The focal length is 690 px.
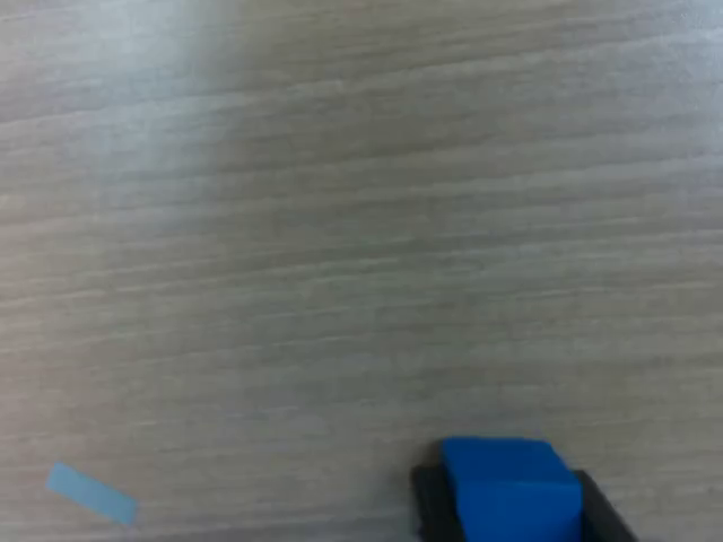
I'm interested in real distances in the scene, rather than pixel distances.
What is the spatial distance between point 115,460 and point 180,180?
0.071 meters

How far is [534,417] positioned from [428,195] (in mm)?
59

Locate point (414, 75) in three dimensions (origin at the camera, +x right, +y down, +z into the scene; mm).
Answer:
(12, -45, 158)

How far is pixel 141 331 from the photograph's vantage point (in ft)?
0.554

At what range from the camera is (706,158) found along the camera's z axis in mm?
156

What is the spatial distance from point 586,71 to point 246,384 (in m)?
0.107

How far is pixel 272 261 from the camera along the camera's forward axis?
0.541 feet

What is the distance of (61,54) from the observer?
0.533ft

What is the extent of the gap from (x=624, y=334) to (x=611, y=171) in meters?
0.038

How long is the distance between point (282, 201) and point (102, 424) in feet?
0.234

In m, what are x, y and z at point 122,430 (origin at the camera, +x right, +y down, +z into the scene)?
(-0.059, 0.039, 0.172)

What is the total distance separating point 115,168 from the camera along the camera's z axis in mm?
165

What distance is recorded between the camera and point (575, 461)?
0.166 m

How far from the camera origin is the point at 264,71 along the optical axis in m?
0.160

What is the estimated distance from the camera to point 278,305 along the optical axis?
16.6 centimetres

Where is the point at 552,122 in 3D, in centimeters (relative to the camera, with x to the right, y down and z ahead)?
(4.4, -3.4, 15.7)

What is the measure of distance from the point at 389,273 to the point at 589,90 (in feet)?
0.200

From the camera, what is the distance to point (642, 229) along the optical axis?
0.159m
